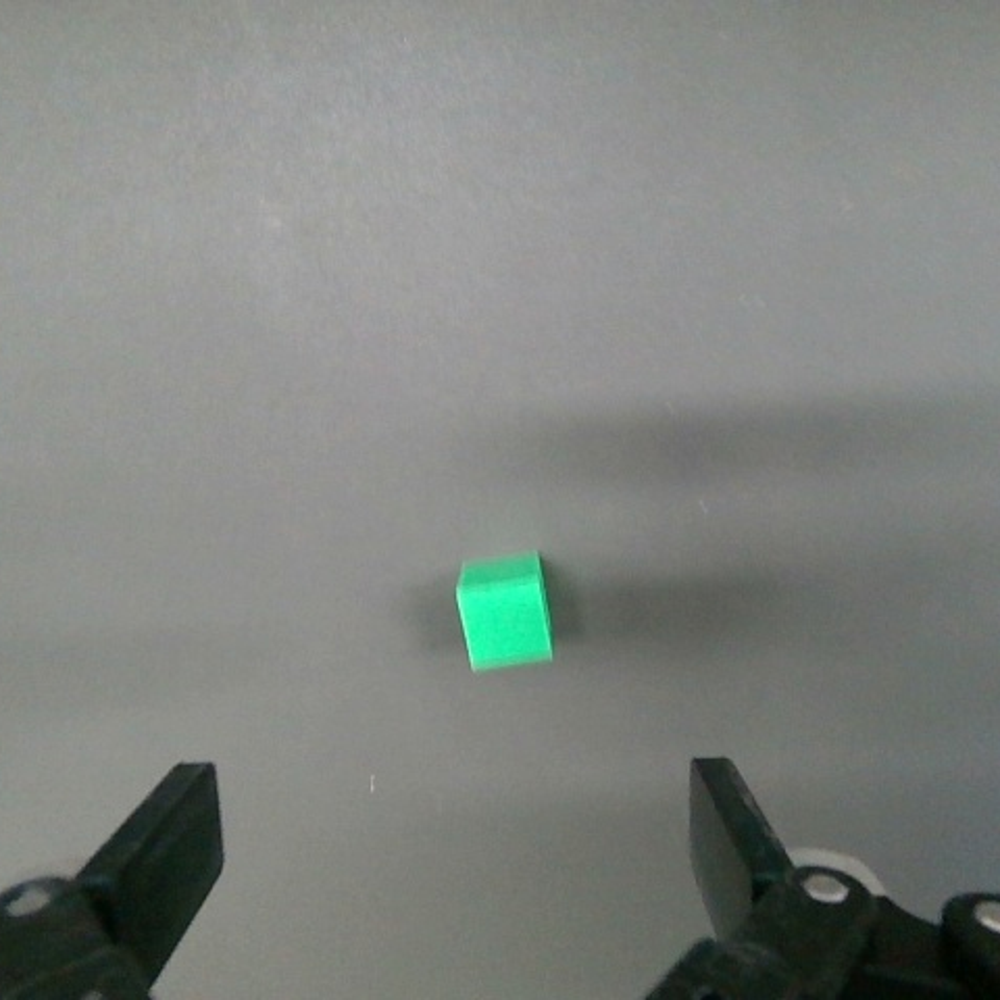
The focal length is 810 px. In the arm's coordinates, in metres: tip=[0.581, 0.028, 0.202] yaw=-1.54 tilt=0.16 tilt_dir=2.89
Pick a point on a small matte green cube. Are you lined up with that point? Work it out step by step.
Small matte green cube: at (498, 592)
Where the gripper would land: (505, 538)
Gap right in the picture ≈ -0.001 m
Gap up in the picture ≈ -0.015 m
Picture right, in the arm's axes = (cos(yaw), sin(yaw)) = (cos(-1.54), sin(-1.54)) = (0.031, -1.000)
Picture up, in the arm's axes = (-sin(yaw), cos(yaw)) = (1.000, 0.031)
Move = gap right × picture right + gap up × picture up = -0.001 × (0.031, -1.000) + (-0.015) × (1.000, 0.031) = (-0.015, 0.001) m
Target = tip + move = (0.581, 0.028) + (-0.015, 0.001) = (0.566, 0.029) m
Distance to move = √((-0.015)² + 0.001²) = 0.015 m
Lined up (within 0.02 m)? 0.015 < 0.02, so yes
